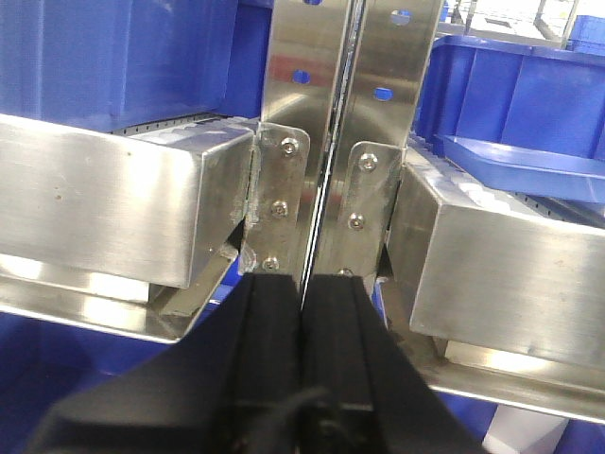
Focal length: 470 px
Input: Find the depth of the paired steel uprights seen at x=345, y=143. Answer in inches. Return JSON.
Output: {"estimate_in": 13.3}
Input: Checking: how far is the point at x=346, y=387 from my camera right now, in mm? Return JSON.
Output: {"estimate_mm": 73}
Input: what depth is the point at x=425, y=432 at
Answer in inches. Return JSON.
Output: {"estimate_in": 2.4}
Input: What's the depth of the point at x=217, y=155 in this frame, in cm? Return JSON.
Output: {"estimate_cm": 23.0}
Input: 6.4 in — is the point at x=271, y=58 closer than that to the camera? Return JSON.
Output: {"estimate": false}
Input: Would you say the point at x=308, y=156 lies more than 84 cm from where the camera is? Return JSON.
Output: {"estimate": false}
